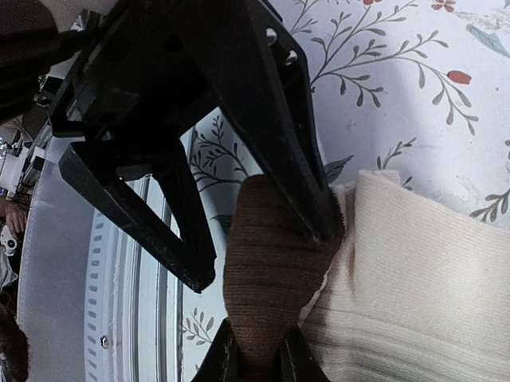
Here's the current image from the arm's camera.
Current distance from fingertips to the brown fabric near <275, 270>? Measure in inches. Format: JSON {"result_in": 1.2}
